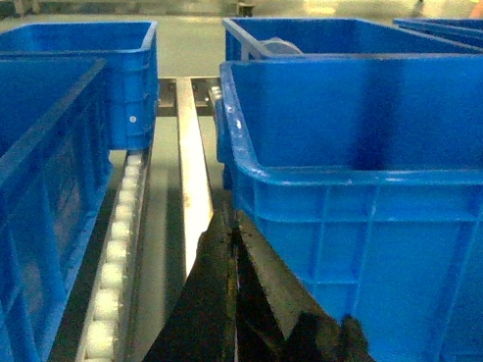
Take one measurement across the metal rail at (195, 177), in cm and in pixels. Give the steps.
Real size ~ 3.7 cm
Edge pixels: (182, 178), (207, 177)
Apparent size = sqrt((207 - 182)**2 + (178 - 177)**2) = 25 px
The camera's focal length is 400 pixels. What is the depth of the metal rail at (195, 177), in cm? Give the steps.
Distance from the camera = focal length * real size / apparent size = 400 * 3.7 / 25 = 59.2 cm
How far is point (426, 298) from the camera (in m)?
0.261
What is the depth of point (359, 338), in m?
0.063
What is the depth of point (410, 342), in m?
0.279
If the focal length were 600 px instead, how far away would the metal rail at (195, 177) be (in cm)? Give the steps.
Distance from the camera = focal length * real size / apparent size = 600 * 3.7 / 25 = 88.8 cm
